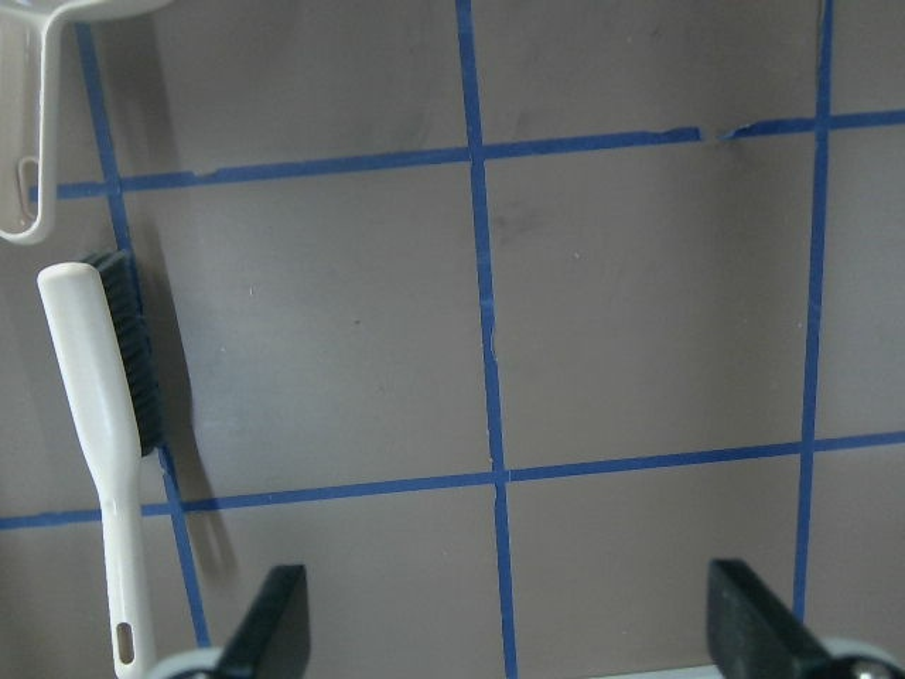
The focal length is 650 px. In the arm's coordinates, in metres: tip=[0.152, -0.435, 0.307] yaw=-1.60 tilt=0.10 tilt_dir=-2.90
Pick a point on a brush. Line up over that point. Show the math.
Brush: pixel (89, 297)
Where the gripper would land: (461, 337)
Error right in the image ≈ -0.227 m
Error up in the image ≈ 0.040 m
Image right, in the arm's axes = (cos(yaw), sin(yaw)) = (cos(-1.60), sin(-1.60)) = (-0.029, -1.000)
Image up, in the arm's axes = (-sin(yaw), cos(yaw)) = (1.000, -0.029)
Move = error right * image right + error up * image up = -0.227 * (-0.029, -1.000) + 0.040 * (1.000, -0.029) = (0.047, 0.226) m
Target = tip + move = (0.152, -0.435) + (0.047, 0.226) = (0.199, -0.209) m
Distance to move = sqrt(0.047^2 + 0.226^2) = 0.231 m
Already lined up (within 0.02 m)? 0.231 >= 0.02, so no
